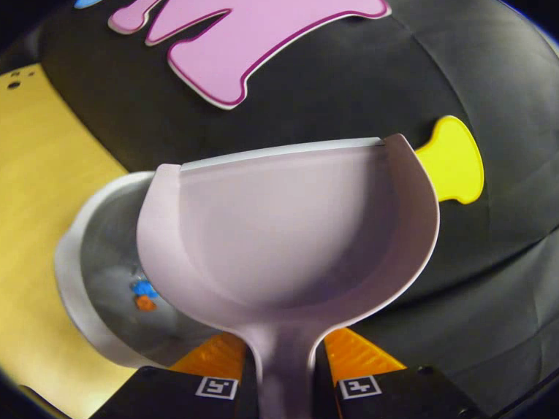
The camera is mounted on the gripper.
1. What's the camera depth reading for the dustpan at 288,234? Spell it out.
six inches
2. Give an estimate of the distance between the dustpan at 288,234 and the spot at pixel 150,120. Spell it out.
fourteen inches
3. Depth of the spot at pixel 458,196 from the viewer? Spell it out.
twelve inches
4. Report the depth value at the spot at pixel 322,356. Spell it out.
three inches
